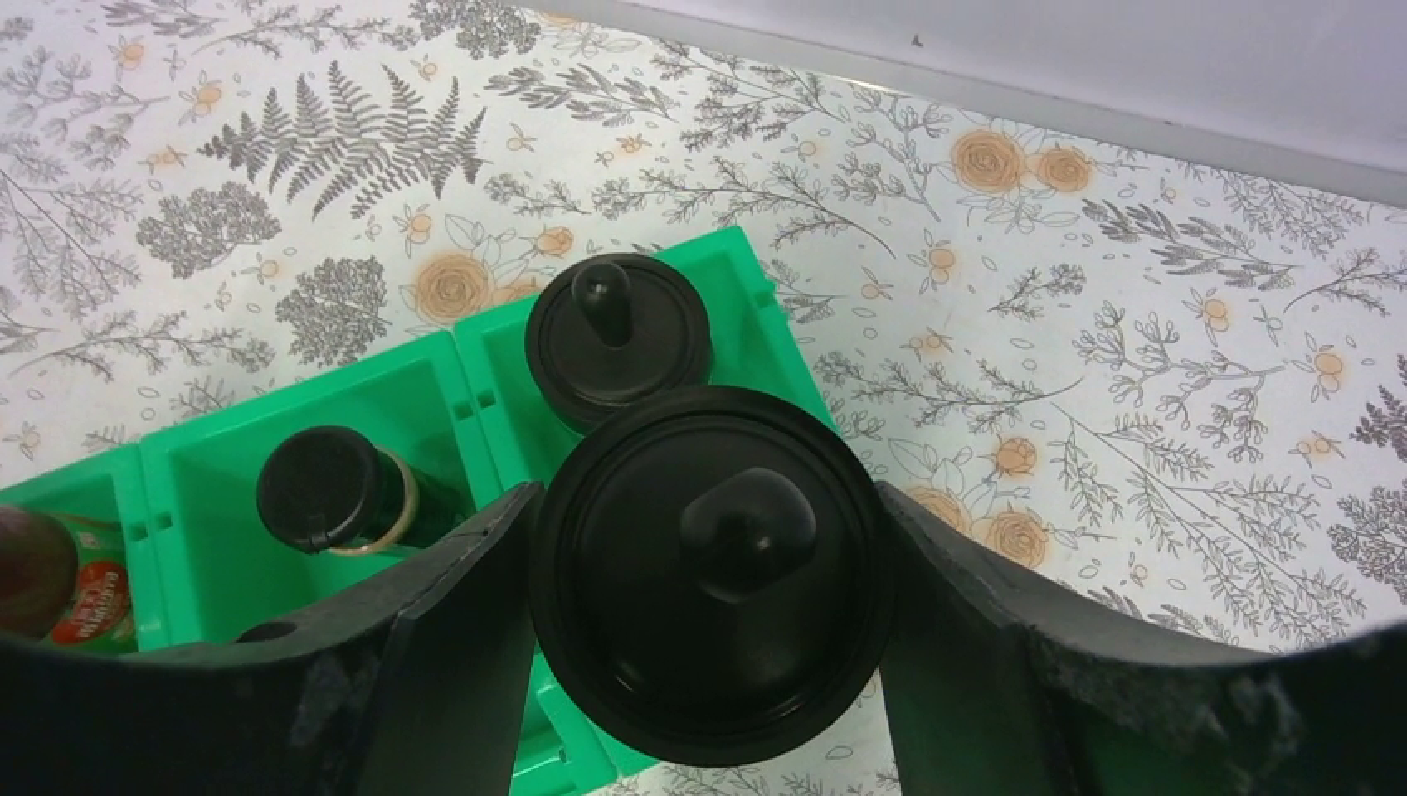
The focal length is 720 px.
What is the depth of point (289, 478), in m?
0.229
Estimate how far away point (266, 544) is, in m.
0.295
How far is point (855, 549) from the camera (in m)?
0.117
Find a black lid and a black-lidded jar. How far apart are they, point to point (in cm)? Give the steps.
Black lid: pixel (710, 587), depth ≈ 10.3 cm
Black-lidded jar: pixel (349, 504), depth ≈ 22.7 cm
Offset across the image ≈ 11.5 cm
Depth offset = 22.7 - 10.3 = 12.4 cm
Total distance = √(offset across the image² + depth offset²) = √(11.5² + 12.4²) = 16.9 cm
